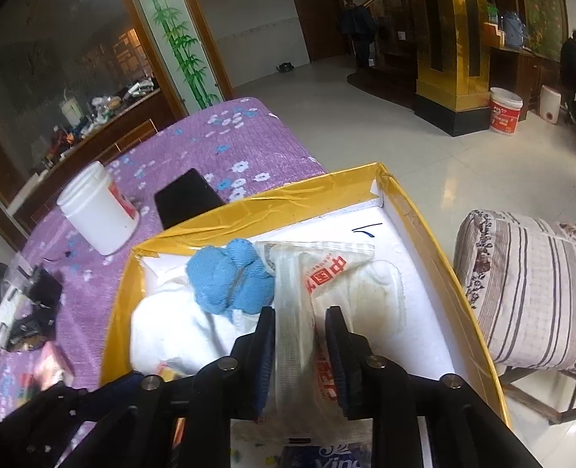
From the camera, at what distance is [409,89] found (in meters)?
1.983

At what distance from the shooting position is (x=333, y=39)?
3698mm

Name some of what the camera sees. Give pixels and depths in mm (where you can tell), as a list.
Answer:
- purple flowered tablecloth [225,145]: 389 mm
- blue knitted cloth [229,281]: 152 mm
- chair [550,287]
- black phone [187,202]: 304 mm
- yellow-taped box [291,204]: 199 mm
- white plastic bag [316,279]: 127 mm

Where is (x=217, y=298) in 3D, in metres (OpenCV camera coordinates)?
(-0.044, 0.039, 0.151)

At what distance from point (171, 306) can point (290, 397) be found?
11.8cm

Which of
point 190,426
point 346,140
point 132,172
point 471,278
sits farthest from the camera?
point 346,140

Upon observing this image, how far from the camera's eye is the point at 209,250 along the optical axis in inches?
6.38

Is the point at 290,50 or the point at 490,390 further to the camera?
the point at 290,50

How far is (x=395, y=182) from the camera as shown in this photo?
15.8cm

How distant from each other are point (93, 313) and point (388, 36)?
345.3 centimetres

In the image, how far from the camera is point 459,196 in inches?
45.76

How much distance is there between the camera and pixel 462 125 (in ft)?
4.823

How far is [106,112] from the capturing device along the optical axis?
2.992 feet

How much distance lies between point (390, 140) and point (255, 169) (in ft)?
5.390

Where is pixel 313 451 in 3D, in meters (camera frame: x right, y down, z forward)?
(0.011, 0.098, 0.085)

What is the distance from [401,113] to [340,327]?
231.1 cm

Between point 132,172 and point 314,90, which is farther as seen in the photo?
point 314,90

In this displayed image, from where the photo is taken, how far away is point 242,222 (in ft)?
0.676
